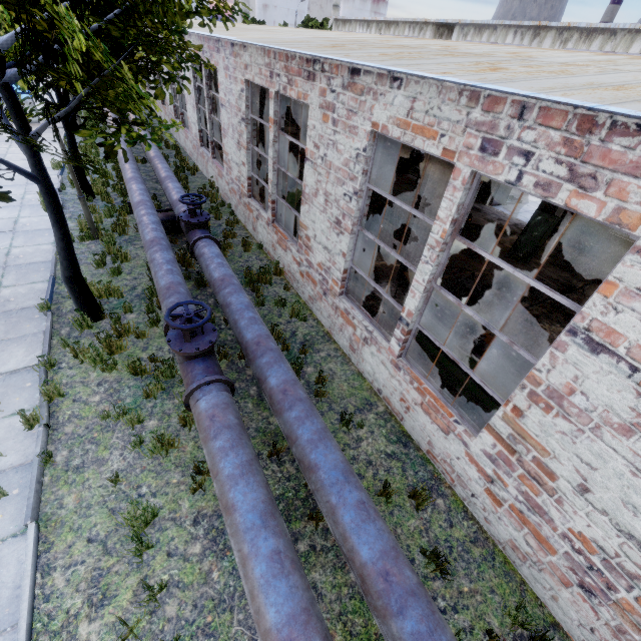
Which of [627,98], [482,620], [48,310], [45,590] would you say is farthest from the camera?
[48,310]

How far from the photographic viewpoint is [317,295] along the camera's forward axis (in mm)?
7730

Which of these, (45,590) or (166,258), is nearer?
(45,590)

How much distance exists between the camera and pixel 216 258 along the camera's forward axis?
23.4 ft

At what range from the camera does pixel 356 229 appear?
598 cm

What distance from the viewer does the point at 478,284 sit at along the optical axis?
9.70 m

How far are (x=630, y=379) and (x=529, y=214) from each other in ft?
54.9

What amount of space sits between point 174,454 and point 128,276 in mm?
5370

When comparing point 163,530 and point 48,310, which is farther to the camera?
point 48,310

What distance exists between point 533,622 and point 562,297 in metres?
3.79

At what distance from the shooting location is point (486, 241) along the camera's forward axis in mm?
11727

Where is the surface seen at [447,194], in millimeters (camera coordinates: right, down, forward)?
(1577, -1565, 3990)

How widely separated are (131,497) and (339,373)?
4016mm

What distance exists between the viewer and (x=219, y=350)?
6.51 metres

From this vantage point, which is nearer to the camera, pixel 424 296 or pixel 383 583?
pixel 383 583

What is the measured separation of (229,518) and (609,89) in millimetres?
5746

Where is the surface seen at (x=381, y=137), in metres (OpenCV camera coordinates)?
(0.96, -2.88, 5.06)

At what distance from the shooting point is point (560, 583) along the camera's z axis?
3887 mm

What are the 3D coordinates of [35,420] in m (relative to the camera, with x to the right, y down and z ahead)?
(-4.51, 1.58, 5.07)

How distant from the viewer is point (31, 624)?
3453 millimetres

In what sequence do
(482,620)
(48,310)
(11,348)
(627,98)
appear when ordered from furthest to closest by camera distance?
(48,310)
(11,348)
(482,620)
(627,98)

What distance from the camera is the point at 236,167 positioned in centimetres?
1072

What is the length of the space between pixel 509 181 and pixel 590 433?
2.67m
